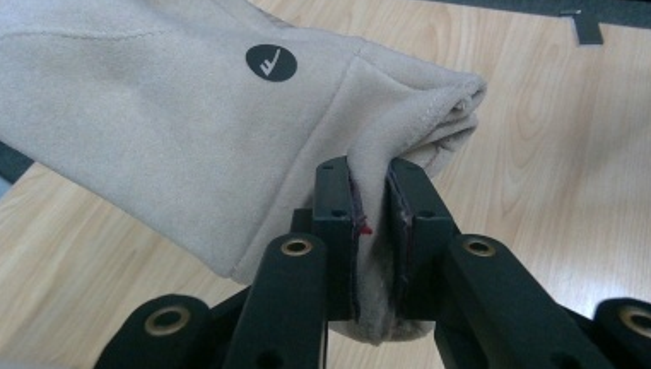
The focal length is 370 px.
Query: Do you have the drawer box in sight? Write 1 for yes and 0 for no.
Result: 0
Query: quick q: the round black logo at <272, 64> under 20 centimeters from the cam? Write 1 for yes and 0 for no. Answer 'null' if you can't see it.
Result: 1
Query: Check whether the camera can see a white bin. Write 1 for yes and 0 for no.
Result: 0
